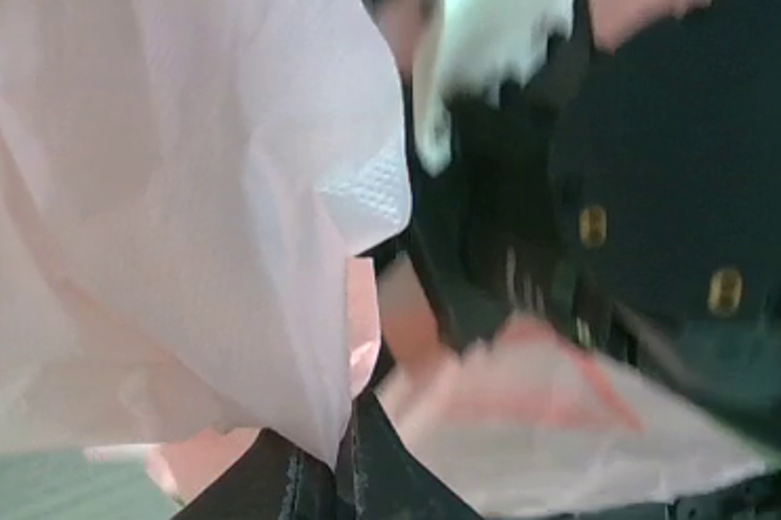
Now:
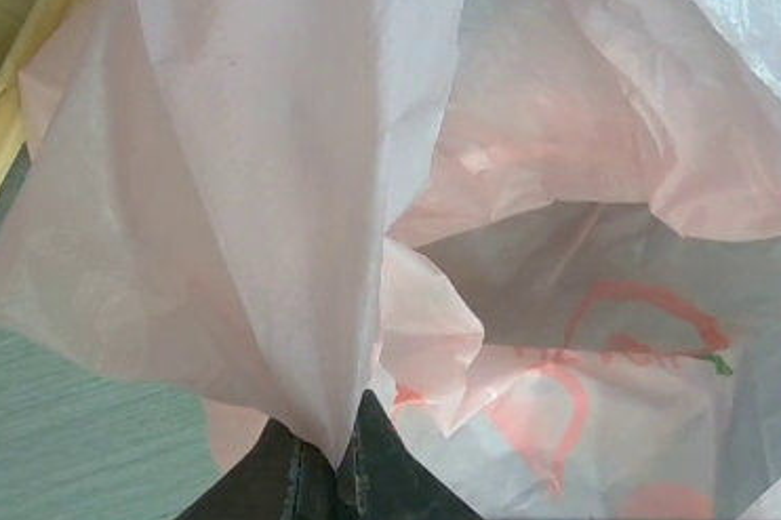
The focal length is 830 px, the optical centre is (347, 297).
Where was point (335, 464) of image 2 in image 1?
on the gripper
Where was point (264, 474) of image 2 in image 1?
on the gripper
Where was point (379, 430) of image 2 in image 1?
on the gripper
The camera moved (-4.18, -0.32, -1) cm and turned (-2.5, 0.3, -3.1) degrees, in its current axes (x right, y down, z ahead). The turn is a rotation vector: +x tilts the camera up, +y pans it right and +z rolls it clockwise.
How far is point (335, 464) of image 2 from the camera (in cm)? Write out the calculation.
In image 1: it moves with the camera, so can't triangulate
Estimated depth ≈ 10.6 cm
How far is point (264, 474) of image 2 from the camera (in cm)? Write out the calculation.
In image 1: it moves with the camera, so can't triangulate
Estimated depth ≈ 10.0 cm
